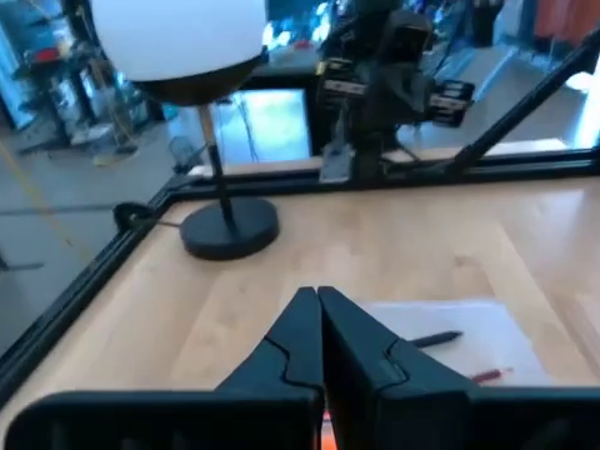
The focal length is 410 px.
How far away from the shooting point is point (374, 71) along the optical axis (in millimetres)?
467

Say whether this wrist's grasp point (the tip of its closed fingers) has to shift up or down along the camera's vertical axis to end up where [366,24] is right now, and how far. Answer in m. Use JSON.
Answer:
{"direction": "up", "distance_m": 0.270}

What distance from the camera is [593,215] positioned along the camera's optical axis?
566mm

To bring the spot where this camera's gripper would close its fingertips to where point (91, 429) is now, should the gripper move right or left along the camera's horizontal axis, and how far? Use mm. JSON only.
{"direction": "left", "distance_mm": 22}

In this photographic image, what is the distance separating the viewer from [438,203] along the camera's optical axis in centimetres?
64.9

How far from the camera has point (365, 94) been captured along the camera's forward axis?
0.481 m

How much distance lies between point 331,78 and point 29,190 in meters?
4.033

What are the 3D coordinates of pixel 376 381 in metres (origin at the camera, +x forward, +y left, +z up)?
(0.062, -0.012, -0.024)

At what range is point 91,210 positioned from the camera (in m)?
3.016

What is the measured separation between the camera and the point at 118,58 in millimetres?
447

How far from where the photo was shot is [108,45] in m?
0.439

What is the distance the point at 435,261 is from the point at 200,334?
0.989 feet

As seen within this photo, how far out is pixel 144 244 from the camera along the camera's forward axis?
649mm

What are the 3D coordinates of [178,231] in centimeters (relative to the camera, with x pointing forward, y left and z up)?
(66.9, 20.6, -1.2)

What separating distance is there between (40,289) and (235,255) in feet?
7.043

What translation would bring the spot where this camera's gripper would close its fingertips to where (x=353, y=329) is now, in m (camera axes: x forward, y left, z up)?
(-0.030, -0.007, 0.000)

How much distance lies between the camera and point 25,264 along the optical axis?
2.448 metres

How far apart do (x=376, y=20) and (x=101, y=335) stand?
1.665ft

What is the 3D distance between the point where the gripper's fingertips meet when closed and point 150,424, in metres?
0.077

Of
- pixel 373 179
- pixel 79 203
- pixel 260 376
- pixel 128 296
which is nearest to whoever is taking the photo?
pixel 260 376

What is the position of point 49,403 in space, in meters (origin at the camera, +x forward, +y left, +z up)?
(0.034, 0.022, -0.016)

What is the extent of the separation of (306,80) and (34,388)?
0.951 meters

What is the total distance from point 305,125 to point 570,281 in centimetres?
84.5

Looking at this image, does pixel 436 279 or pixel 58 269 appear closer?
pixel 436 279

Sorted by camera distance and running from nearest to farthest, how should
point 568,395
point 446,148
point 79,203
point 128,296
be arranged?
point 568,395 < point 128,296 < point 446,148 < point 79,203

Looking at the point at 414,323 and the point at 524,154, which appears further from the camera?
the point at 524,154
